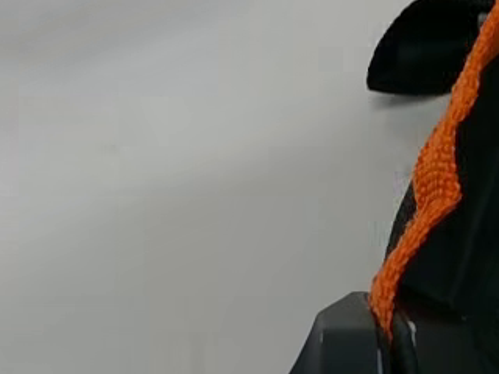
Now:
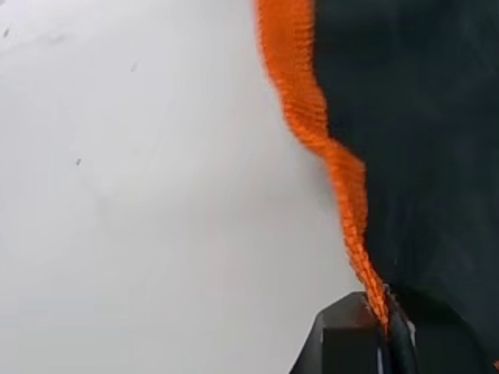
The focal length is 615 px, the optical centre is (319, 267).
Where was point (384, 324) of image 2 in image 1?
on the gripper
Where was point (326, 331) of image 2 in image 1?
on the gripper
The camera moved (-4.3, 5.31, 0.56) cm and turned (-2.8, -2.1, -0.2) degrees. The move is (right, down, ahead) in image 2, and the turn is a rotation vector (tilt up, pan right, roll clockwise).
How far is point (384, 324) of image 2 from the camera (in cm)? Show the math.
In image 1: it moves with the camera, so can't triangulate
Estimated depth ≈ 8.4 cm
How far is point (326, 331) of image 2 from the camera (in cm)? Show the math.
In image 1: it moves with the camera, so can't triangulate
Estimated depth ≈ 7.5 cm
